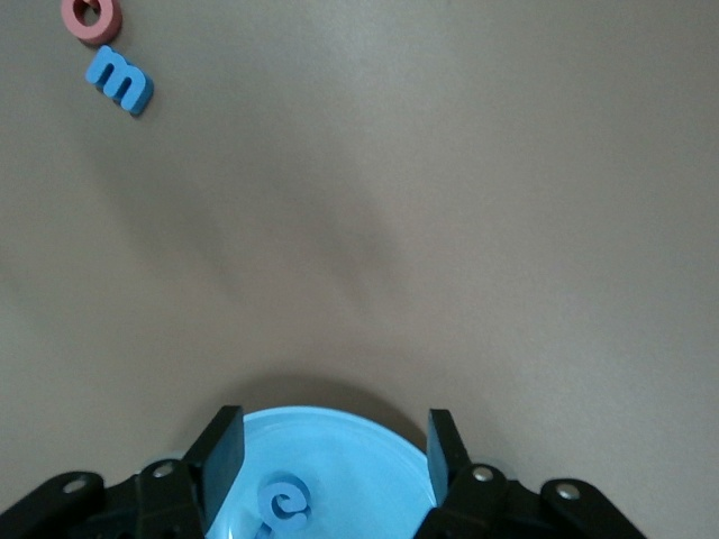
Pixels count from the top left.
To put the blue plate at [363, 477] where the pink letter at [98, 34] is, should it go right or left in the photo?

Left

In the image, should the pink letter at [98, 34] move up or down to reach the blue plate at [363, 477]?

Down

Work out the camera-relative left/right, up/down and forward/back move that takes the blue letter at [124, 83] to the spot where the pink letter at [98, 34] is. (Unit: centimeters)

1.4 centimeters left, 2.8 centimeters up, 0.2 centimeters back

